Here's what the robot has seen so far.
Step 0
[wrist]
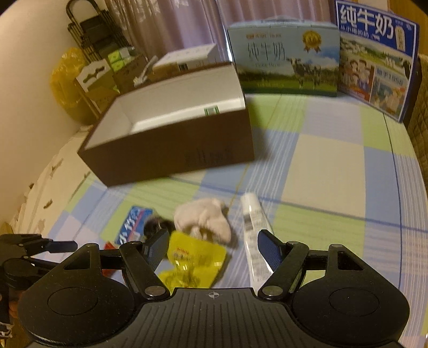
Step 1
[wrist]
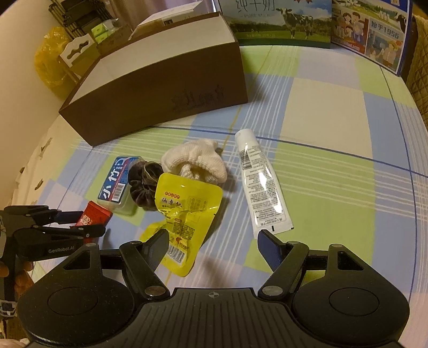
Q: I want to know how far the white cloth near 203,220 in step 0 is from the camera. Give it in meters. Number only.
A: 0.25
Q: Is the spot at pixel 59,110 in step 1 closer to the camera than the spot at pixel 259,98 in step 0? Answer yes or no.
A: yes
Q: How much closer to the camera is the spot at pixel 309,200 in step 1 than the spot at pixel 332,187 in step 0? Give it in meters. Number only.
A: 0.07
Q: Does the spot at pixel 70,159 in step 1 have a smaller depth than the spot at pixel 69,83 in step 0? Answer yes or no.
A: yes
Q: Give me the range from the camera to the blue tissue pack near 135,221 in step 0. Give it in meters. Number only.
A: 0.31
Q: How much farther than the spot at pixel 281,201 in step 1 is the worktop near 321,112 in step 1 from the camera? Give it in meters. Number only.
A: 0.06
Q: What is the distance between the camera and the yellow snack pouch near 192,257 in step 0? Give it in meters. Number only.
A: 0.25
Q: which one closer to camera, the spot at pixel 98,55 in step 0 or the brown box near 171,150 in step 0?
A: brown box near 171,150 in step 0
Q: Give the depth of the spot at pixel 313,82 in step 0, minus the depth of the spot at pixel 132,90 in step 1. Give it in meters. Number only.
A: 0.15
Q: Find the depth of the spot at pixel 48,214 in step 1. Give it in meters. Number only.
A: 0.21
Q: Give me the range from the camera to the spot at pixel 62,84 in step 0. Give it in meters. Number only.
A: 1.03
